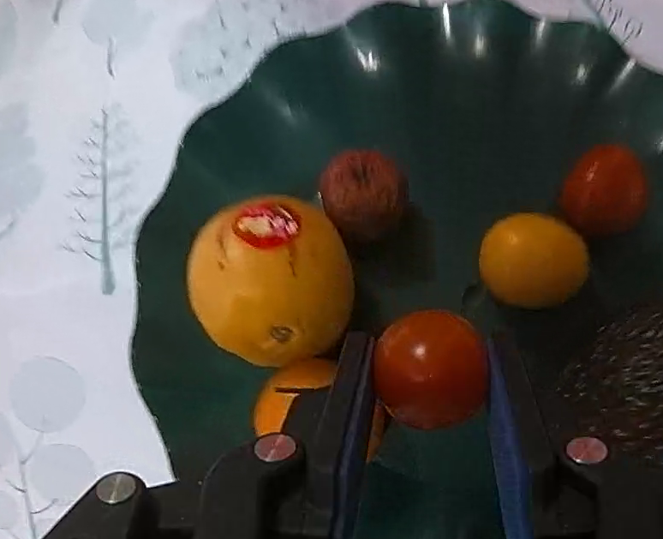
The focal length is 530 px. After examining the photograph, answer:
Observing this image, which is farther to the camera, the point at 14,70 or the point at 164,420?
the point at 14,70

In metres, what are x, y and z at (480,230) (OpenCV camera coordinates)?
(0.055, -0.014, 0.190)

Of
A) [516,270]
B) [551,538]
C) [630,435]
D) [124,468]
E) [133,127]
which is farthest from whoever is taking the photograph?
[133,127]

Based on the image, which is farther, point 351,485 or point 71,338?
point 71,338

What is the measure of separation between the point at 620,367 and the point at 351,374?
0.253ft

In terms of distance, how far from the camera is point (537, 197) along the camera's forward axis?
0.190 meters

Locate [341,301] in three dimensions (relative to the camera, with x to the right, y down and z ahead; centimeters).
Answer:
(0.3, 1.0, 16.2)

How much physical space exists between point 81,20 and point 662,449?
345 millimetres

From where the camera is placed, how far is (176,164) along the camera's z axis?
0.640 ft

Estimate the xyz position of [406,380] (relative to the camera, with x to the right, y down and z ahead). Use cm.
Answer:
(1.5, 2.3, 10.7)

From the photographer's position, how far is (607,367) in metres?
0.129

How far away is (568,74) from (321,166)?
0.360 feet

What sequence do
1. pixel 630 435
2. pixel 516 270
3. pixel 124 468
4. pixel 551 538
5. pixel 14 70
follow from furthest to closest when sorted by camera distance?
pixel 14 70
pixel 124 468
pixel 516 270
pixel 630 435
pixel 551 538

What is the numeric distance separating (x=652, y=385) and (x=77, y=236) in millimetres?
231

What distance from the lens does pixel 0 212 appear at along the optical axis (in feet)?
0.771

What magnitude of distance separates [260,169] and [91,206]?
0.290 ft

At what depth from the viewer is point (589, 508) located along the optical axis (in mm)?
65

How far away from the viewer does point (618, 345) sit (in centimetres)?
12.9

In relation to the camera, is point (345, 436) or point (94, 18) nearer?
point (345, 436)

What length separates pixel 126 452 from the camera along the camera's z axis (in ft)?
0.635

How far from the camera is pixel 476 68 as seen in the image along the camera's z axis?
0.201 m

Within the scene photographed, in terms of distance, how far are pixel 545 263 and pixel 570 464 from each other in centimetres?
9.6

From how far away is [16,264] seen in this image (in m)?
0.225
